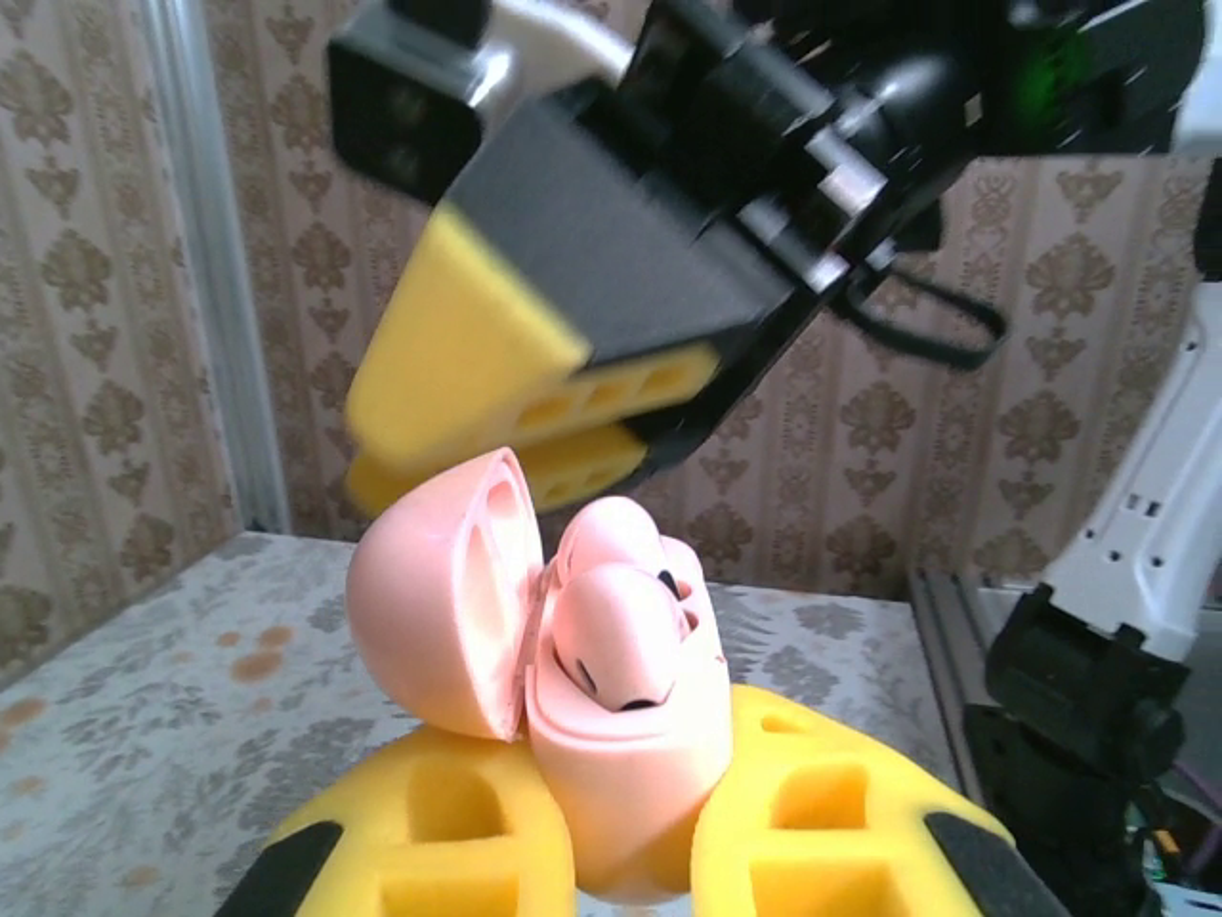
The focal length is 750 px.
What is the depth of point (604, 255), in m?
0.122
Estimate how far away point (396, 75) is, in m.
0.171
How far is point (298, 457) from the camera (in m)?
0.864
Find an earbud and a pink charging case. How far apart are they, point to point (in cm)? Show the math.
Earbud: pixel (617, 635), depth: about 6.7 cm
Pink charging case: pixel (451, 587), depth: about 6.5 cm
Gap in the image plane: about 1.5 cm
Depth gap = 6.7 - 6.5 = 0.2 cm
Straight-line distance = sqrt(gap in the image plane^2 + depth gap^2) = sqrt(1.5^2 + 0.2^2) = 1.5 cm
